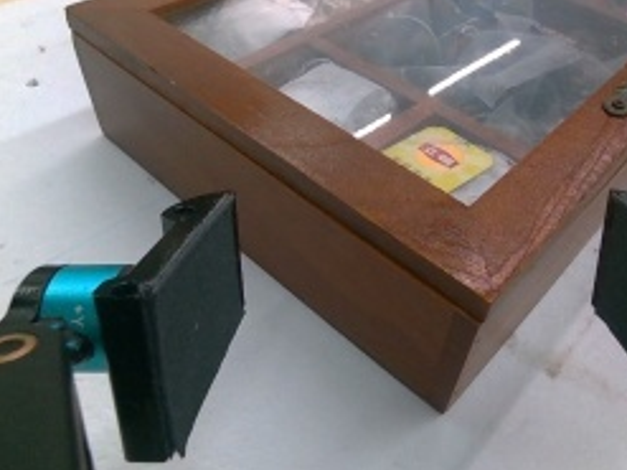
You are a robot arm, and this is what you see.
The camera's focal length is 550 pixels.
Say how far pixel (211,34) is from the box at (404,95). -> about 8.5 cm
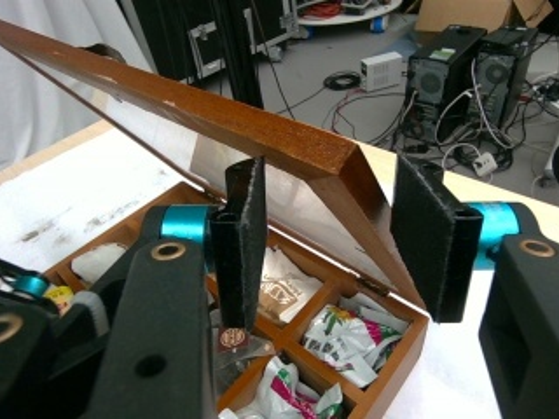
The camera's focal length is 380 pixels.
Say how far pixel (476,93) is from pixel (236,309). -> about 162.0 cm
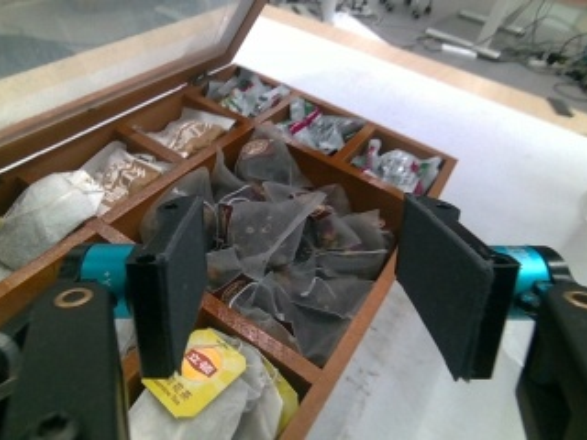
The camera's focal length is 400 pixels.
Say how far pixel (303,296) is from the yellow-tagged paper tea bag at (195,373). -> about 6.8 cm
